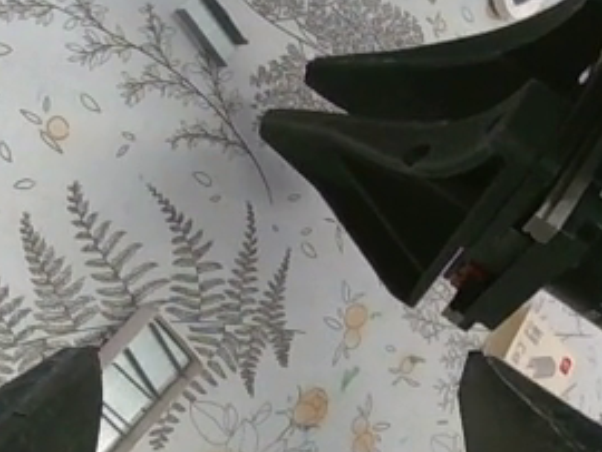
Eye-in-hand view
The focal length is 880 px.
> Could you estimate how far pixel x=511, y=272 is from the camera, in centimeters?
23.5 cm
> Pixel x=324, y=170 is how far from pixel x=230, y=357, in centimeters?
9.5 cm
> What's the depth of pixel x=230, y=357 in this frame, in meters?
0.341 m
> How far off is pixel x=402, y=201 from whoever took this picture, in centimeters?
26.8 cm
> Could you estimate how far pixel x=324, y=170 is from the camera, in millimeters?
287 mm
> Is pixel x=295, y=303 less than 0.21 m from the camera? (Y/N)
N
